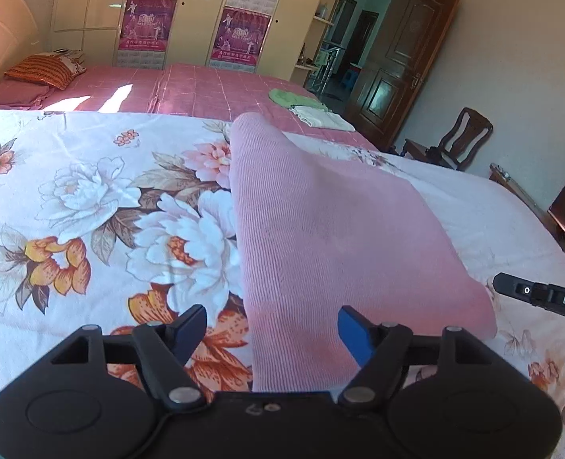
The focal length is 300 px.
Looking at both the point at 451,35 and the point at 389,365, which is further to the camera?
the point at 451,35

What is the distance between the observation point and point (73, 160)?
24.1cm

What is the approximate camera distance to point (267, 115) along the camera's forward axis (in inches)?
46.04

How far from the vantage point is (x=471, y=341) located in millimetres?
75

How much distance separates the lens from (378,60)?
289.4 centimetres

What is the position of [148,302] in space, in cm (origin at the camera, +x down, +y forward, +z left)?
(4.7, 17.3, 8.7)

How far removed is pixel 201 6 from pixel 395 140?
231.4 centimetres

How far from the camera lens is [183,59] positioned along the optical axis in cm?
190.5

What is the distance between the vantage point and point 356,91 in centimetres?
329.9

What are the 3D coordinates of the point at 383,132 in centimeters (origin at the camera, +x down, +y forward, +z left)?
(-106.1, 298.6, -110.5)

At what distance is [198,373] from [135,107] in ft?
3.81

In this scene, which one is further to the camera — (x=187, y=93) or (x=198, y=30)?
(x=198, y=30)

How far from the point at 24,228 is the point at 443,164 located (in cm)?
259.5

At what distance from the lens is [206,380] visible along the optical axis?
153 mm

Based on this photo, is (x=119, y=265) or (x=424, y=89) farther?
(x=424, y=89)

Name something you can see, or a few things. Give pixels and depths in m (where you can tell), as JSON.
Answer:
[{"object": "pink garment", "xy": [320, 229]}, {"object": "pink bedcover", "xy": [201, 90], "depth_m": 1.210}, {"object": "white cloth", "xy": [324, 117], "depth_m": 1.344}, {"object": "floral sheet", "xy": [82, 193], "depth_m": 0.217}, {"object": "green cloth", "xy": [293, 98], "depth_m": 1.430}]

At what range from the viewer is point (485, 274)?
33.4cm

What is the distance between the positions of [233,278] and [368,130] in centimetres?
334.8
